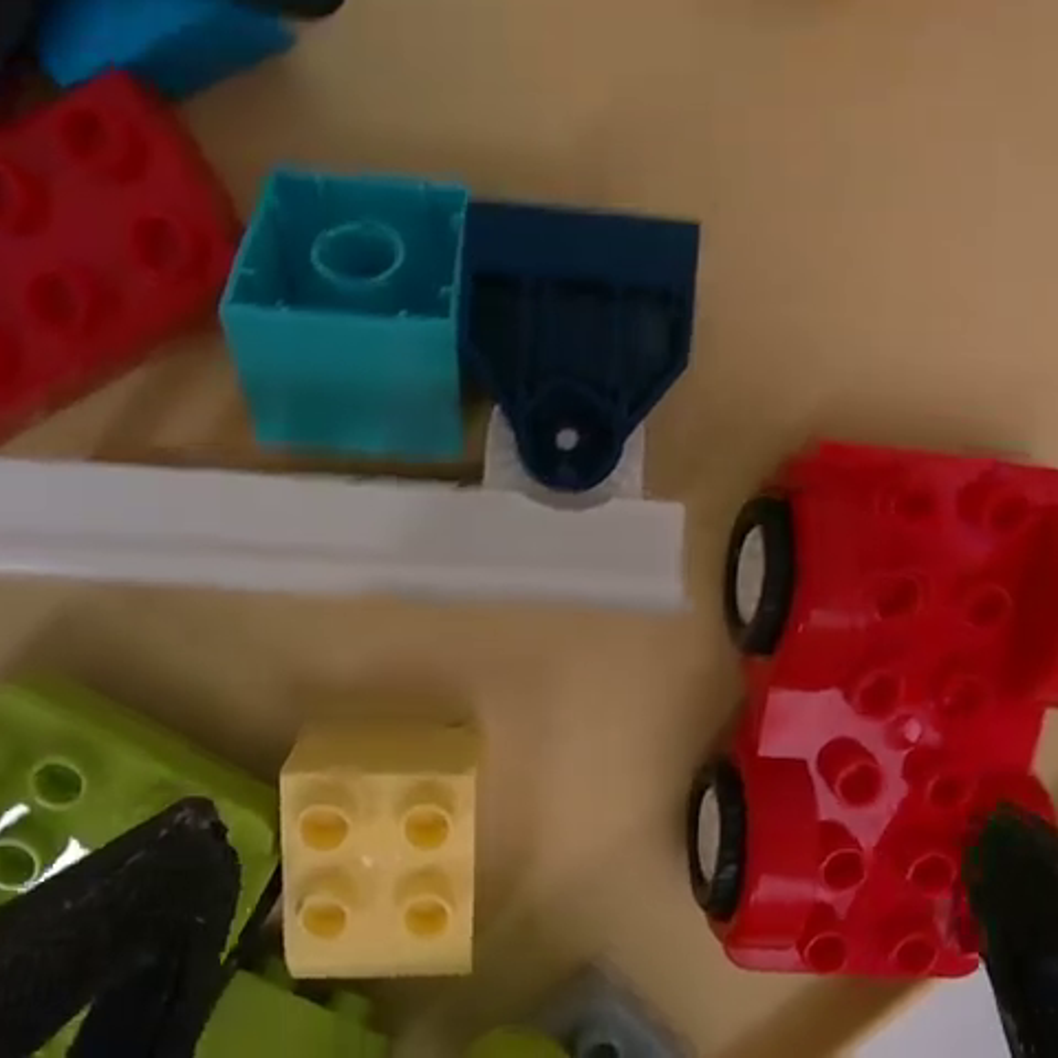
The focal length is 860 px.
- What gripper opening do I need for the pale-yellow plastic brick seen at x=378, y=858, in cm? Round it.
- Somewhere near 3 cm.
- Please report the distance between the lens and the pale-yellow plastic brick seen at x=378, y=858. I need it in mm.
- The pale-yellow plastic brick seen at x=378, y=858 sits about 144 mm away.
